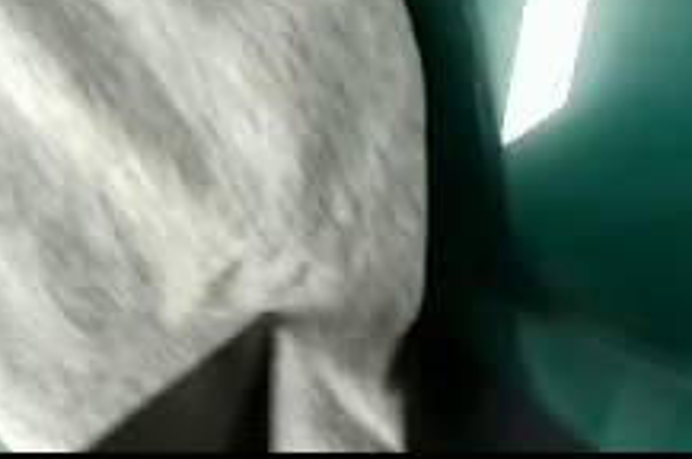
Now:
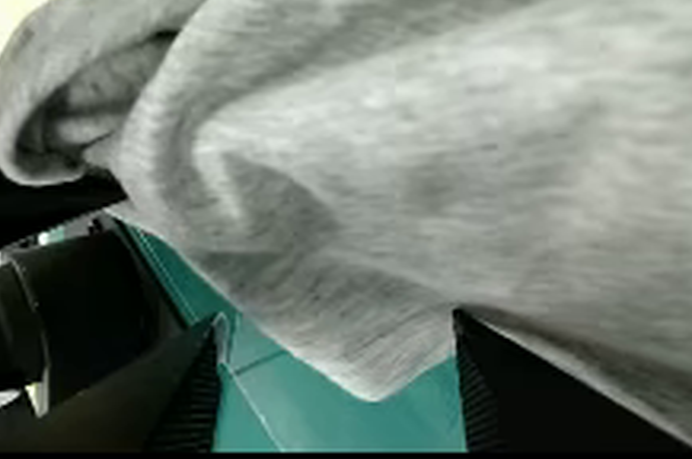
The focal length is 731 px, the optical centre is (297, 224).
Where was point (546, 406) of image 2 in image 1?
on the gripper
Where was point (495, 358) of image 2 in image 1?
on the gripper
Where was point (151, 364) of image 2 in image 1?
on the gripper
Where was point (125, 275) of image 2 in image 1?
out of view
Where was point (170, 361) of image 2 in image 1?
on the gripper
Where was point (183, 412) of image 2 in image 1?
on the gripper
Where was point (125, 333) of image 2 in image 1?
out of view
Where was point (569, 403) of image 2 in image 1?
on the gripper
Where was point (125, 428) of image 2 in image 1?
on the gripper
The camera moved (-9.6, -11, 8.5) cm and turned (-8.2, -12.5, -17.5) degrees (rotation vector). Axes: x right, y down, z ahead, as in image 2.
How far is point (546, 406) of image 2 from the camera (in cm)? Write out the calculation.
Match in image 1: it moves with the camera, so can't triangulate
Depth ≈ 11.6 cm
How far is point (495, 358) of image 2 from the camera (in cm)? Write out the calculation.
Match in image 1: it moves with the camera, so can't triangulate
Depth ≈ 13.8 cm
